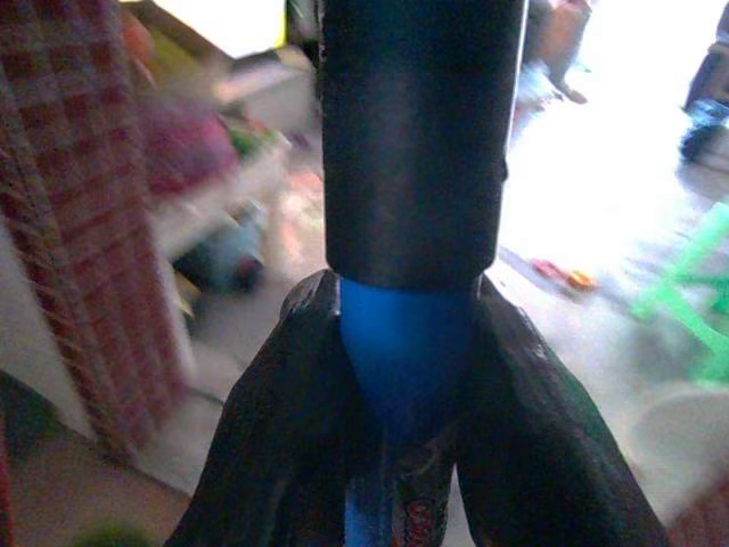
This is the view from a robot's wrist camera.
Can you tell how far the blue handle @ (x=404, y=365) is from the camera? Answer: 63 mm
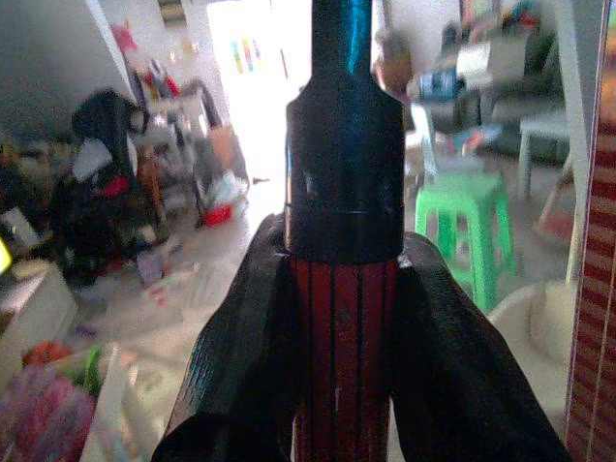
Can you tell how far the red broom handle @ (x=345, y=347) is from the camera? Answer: 73 mm
